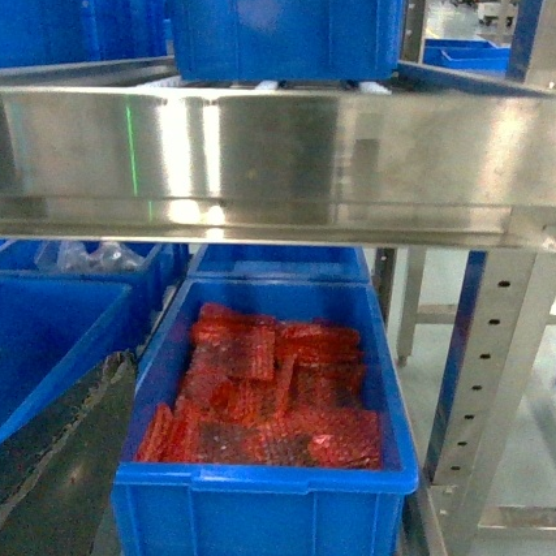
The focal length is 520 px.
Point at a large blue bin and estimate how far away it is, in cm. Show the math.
Location: (268, 5)
Endpoints: (172, 5), (403, 5)
Size in the image = 403 - 172 = 231 px
True size ≈ 32.6 cm
Distance = focal length × true size / size in the image = 520 × 32.6 / 231 = 73.4 cm
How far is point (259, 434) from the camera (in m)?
0.705
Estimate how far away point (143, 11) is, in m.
1.007
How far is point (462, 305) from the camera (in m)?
0.587
